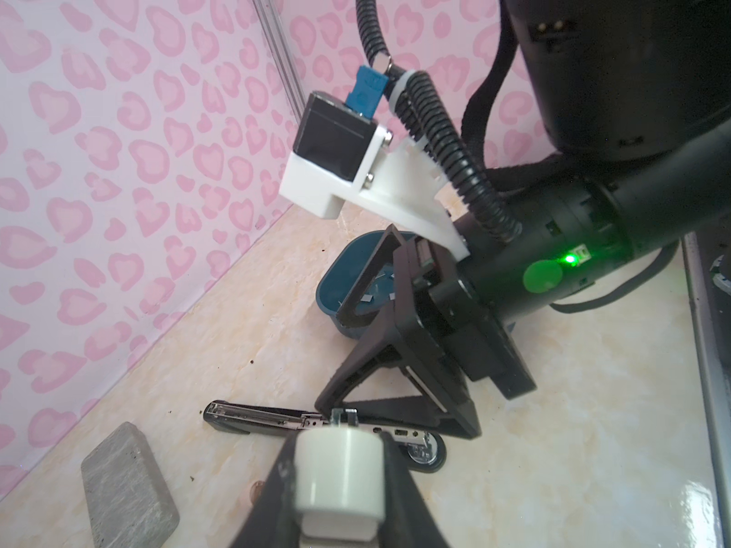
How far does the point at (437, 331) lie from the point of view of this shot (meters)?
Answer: 0.129 m.
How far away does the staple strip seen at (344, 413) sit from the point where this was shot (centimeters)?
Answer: 16.4 cm.
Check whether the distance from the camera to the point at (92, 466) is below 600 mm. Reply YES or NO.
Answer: YES.
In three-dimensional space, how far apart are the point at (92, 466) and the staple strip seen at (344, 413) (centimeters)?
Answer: 40.5 cm.
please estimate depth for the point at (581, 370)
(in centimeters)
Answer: 32.9 cm.
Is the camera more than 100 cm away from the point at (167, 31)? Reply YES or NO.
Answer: NO.
